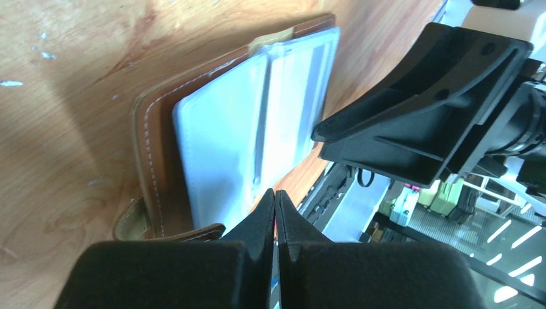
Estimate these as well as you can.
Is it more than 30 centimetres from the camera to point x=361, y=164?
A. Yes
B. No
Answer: B. No
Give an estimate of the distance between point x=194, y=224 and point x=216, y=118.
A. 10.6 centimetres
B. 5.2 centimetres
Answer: B. 5.2 centimetres
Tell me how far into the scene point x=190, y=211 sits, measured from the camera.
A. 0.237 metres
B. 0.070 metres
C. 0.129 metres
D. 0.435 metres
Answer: C. 0.129 metres
